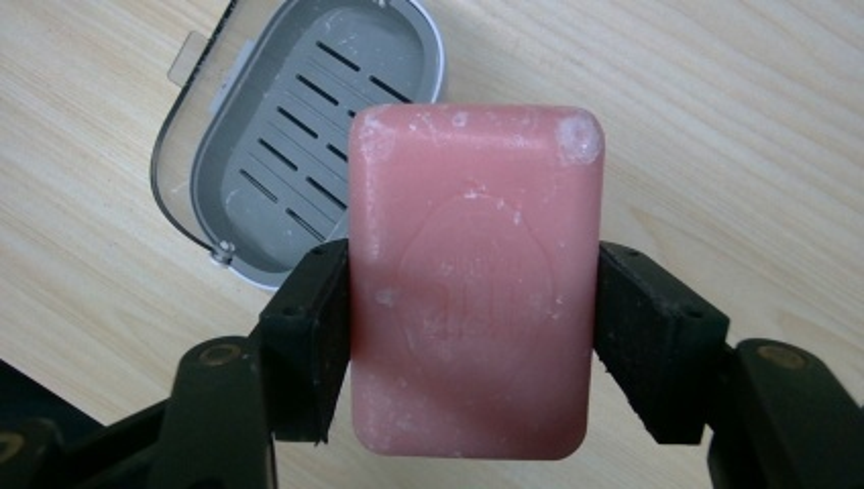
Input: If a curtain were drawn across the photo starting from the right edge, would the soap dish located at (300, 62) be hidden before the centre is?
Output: no
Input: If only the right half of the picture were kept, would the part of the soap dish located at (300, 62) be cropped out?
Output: yes
